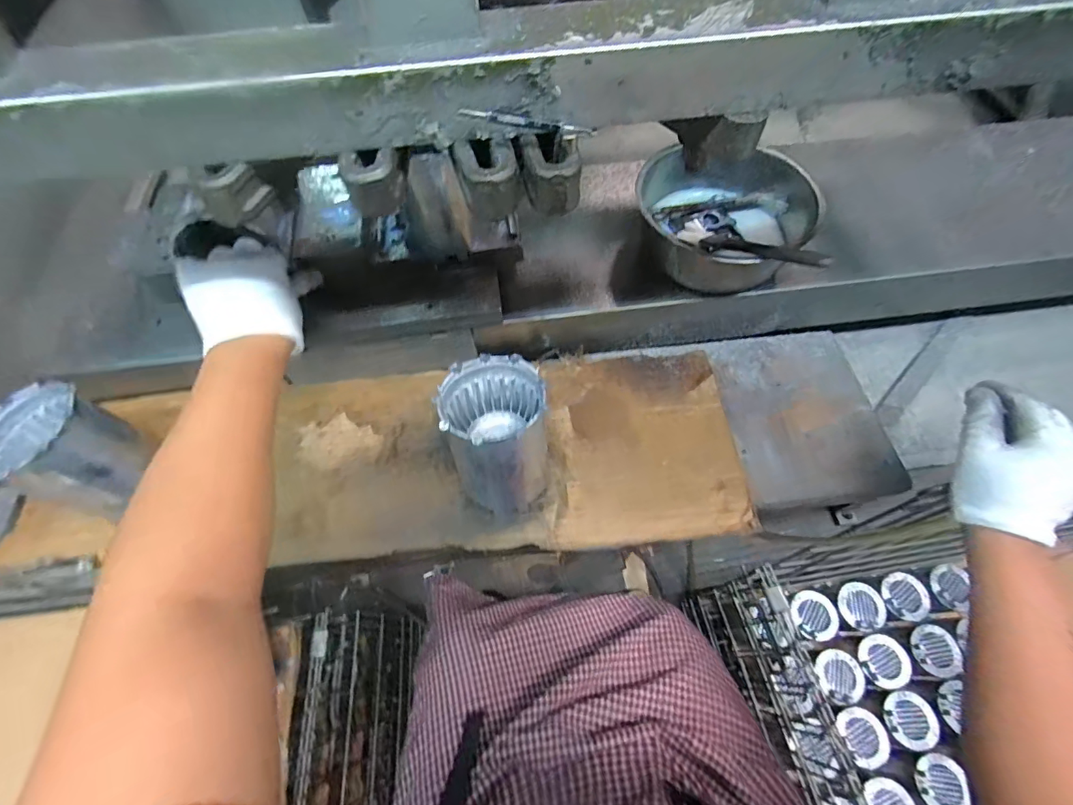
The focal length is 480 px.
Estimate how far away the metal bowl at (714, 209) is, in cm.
54.7
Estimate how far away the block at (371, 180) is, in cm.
27.5
